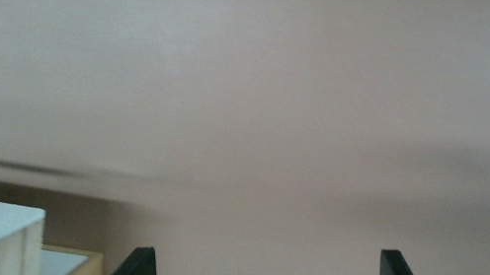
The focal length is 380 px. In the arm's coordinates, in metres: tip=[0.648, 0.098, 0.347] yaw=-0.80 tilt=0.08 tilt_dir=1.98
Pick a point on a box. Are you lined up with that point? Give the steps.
Box: pixel (10, 228)
Where the gripper would land: (305, 141)
Offset right in the picture ≈ -0.294 m
Offset up in the picture ≈ -0.066 m
Picture right, in the arm's axes = (cos(yaw), sin(yaw)) = (cos(-0.80), sin(-0.80)) = (0.697, -0.717)
Picture up, in the arm's axes = (-sin(yaw), cos(yaw)) = (0.717, 0.697)
Move = offset right × picture right + offset up × picture up = -0.294 × (0.697, -0.717) + (-0.066) × (0.717, 0.697) = (-0.252, 0.165) m
Goal = tip + move = (0.648, 0.098) + (-0.252, 0.165) = (0.396, 0.263) m
Distance to move = √((-0.252)² + 0.165²) = 0.301 m
Lined up (within 0.02 m)? 0.301 ≥ 0.02, so no
